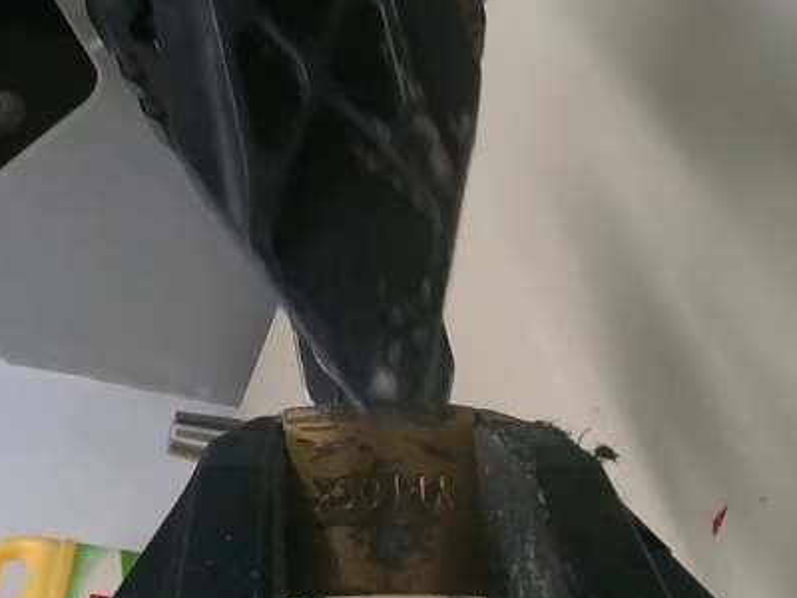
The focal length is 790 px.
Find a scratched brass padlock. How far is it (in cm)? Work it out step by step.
Location: (385, 525)
Endpoints: (383, 417), (383, 595)
Span in the image = 595 - 417 = 178 px
True span ≈ 1.9 cm
Distance = focal length × true span / span in the image = 790 × 1.9 / 178 = 8.4 cm
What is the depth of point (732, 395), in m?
0.170
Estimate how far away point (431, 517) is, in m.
0.087
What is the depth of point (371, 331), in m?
0.090
